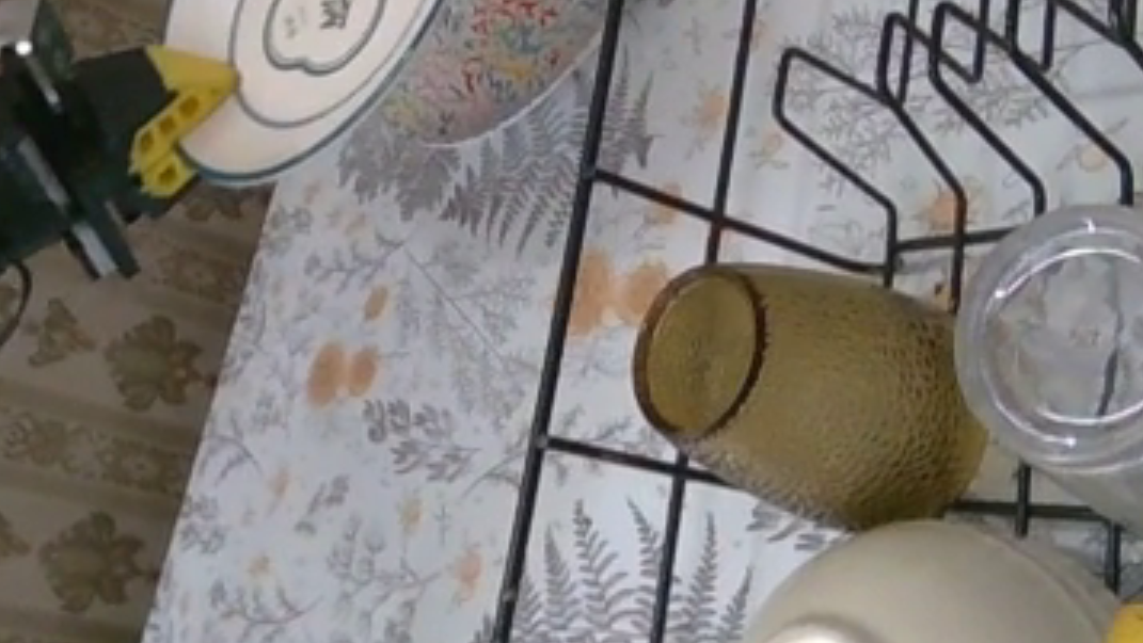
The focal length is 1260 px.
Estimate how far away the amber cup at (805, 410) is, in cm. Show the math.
Physical size ~ 6.4 cm
Edges: (780, 504), (843, 276)
Apparent size = sqrt((843 - 780)**2 + (504 - 276)**2) = 237 px
Depth = focal length * physical size / apparent size = 1260 * 6.4 / 237 = 34.0 cm
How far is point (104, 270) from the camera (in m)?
0.552
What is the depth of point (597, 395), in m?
0.523
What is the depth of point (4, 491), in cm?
82.9
